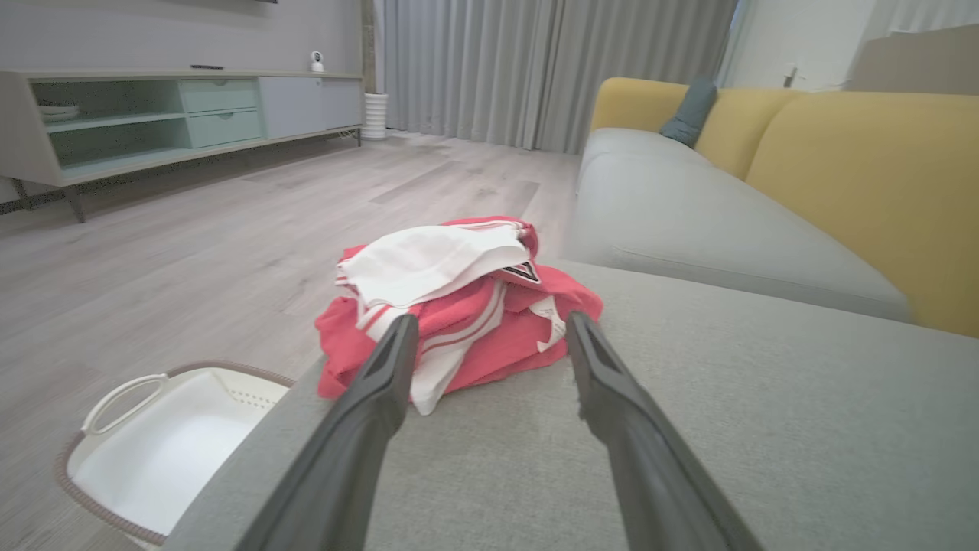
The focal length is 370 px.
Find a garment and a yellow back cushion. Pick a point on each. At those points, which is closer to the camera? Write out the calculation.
Garment: at (453, 272), depth ~ 25.8 cm
Yellow back cushion: at (868, 154), depth ~ 83.4 cm
Depths: 25.8 < 83.4
Closer: garment
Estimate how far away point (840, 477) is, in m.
0.229
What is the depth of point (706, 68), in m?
3.091
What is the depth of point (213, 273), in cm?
111.5
